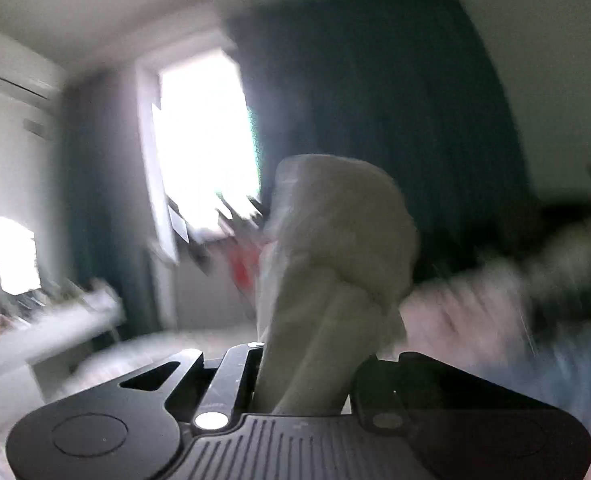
Who is nearer to the camera, the white desk seen at (52, 331) or the point at (384, 112)? Tell me briefly. Answer: The white desk seen at (52, 331), I think.
What's the depth of the point at (361, 111) in this frame? Tell me briefly. Answer: Maybe 1.44m.
which one closer to camera, the point at (304, 149) or the point at (121, 143)? Answer in a sentence. Answer: It's the point at (304, 149).
How far back from the lens is the point at (295, 14)? Tell me briefly. Answer: About 1.48m from the camera.
